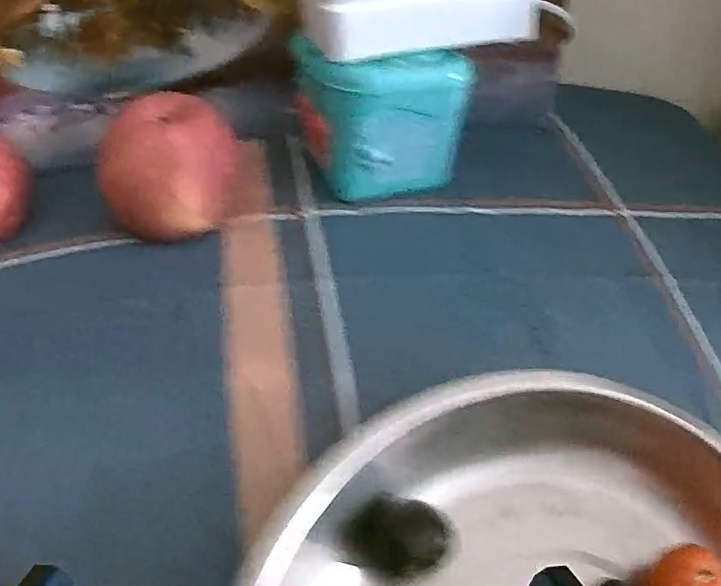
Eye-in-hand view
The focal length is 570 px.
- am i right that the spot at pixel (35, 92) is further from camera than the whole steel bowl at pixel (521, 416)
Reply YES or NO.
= YES
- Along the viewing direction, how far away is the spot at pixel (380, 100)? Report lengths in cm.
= 26.8
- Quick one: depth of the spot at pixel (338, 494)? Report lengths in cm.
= 17.5
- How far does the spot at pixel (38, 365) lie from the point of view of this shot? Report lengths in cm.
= 22.9
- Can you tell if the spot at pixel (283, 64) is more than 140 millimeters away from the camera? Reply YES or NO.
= YES
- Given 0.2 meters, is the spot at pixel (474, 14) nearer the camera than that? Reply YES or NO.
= NO
